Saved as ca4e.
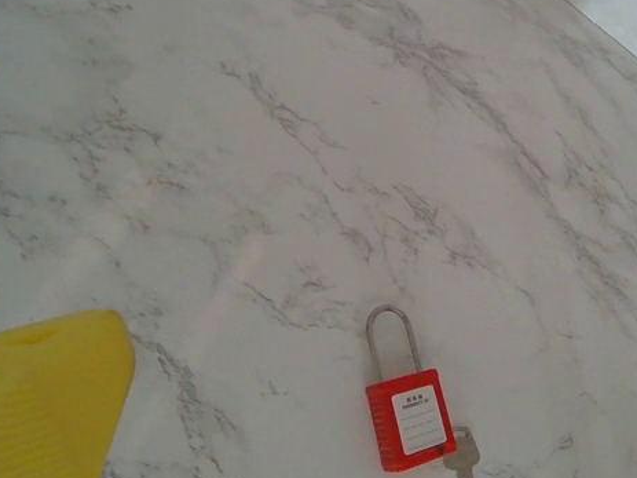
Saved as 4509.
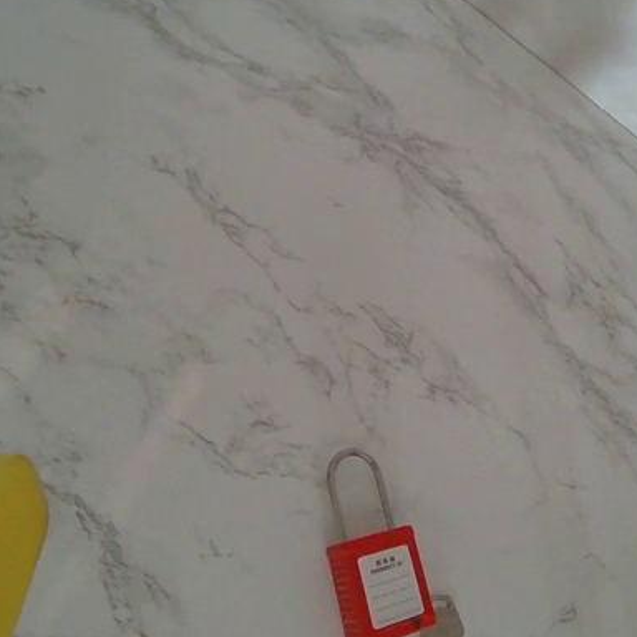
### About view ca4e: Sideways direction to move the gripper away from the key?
left

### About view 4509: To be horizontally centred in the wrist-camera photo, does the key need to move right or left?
left

